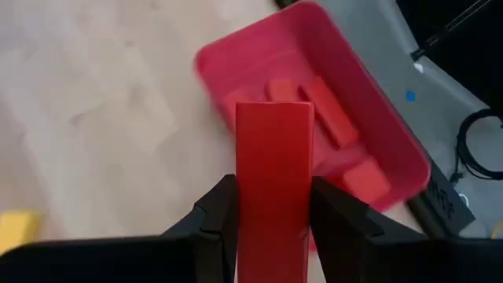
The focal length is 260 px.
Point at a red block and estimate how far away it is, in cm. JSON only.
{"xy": [335, 121], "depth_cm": 25.4}
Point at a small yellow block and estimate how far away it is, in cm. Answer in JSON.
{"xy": [20, 222], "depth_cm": 21.5}
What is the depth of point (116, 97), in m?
0.26
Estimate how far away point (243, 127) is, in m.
0.09
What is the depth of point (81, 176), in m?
0.24
